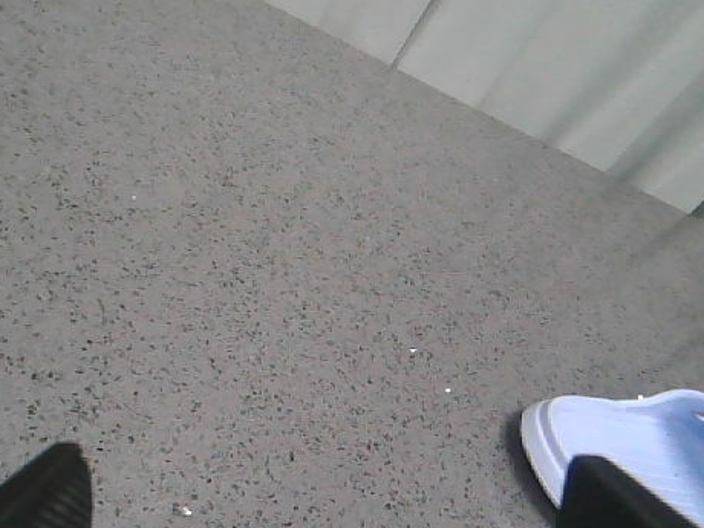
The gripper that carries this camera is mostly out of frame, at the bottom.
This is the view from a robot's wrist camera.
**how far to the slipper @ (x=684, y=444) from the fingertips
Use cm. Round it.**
approx. 41 cm

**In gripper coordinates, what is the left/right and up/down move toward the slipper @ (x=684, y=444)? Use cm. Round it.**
right: 22 cm, down: 18 cm

